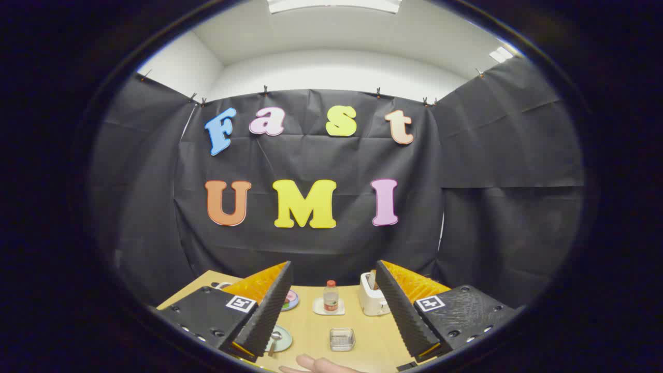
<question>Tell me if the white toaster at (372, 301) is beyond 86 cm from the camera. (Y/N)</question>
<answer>N</answer>
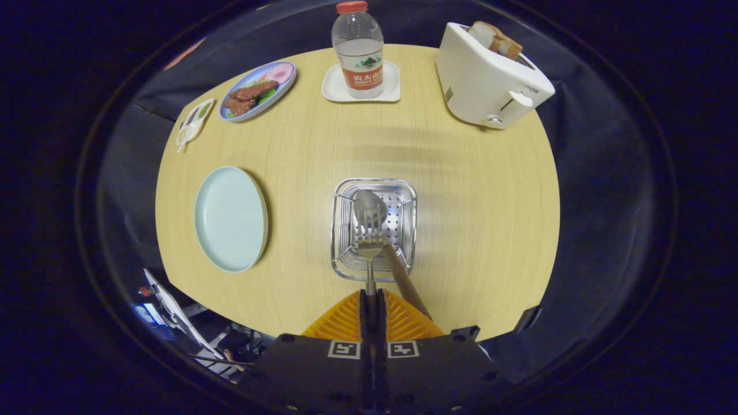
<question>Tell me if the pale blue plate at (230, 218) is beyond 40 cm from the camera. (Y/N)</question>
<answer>N</answer>
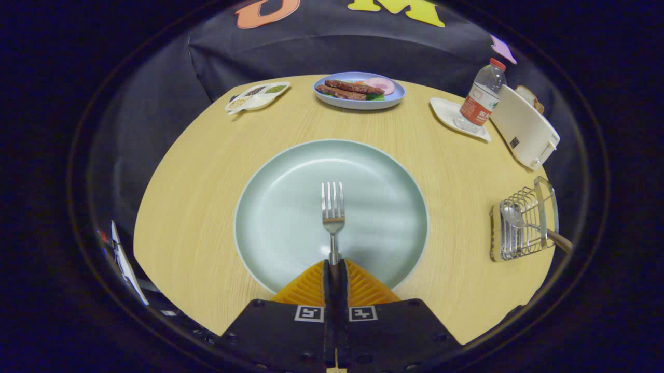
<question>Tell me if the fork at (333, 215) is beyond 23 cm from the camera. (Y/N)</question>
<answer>N</answer>
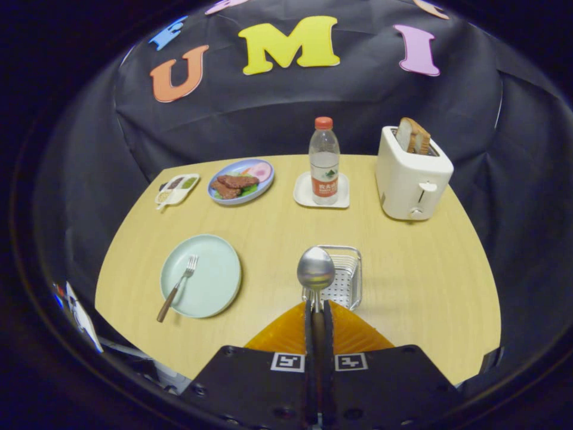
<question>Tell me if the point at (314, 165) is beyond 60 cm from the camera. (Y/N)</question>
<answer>N</answer>
